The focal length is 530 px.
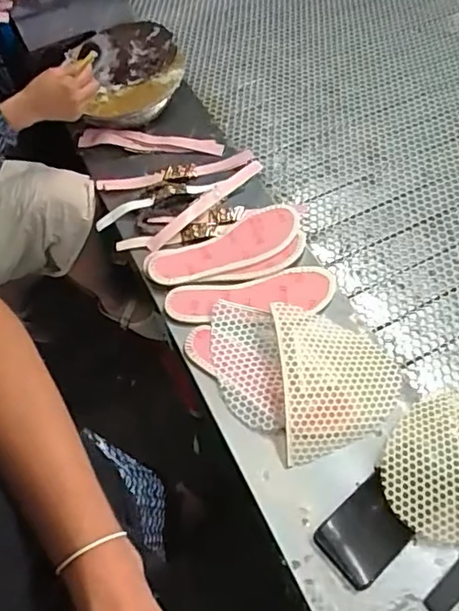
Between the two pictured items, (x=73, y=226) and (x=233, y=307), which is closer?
(x=233, y=307)

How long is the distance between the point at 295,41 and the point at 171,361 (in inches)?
32.53

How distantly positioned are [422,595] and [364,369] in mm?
262

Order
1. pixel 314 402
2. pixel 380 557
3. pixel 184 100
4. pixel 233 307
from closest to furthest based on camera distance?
pixel 380 557 → pixel 314 402 → pixel 233 307 → pixel 184 100

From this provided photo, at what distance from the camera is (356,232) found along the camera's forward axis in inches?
34.66

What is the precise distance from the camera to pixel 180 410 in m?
1.430

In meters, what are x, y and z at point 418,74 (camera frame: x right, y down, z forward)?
(0.391, -0.479, 1.085)

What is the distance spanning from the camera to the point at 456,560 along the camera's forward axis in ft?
1.930

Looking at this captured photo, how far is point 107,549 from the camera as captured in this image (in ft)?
1.066

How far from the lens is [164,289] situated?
0.788 meters

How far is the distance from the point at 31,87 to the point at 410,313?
676mm

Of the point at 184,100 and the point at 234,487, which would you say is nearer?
the point at 184,100

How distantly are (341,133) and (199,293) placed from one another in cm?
45.3

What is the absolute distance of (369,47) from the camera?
3.746ft

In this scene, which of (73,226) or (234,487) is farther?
(234,487)

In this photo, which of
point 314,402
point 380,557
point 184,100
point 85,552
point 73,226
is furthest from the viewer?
point 184,100

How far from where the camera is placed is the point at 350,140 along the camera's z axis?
0.990 m

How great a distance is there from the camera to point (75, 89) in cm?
83.3

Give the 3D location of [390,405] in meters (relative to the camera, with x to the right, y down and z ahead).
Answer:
(0.207, 0.128, 0.681)

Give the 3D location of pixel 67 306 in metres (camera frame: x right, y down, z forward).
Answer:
(-0.427, 0.002, 1.429)

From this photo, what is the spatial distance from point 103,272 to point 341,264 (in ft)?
1.399

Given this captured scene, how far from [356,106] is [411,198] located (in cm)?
25.2

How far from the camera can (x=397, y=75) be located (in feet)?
3.546
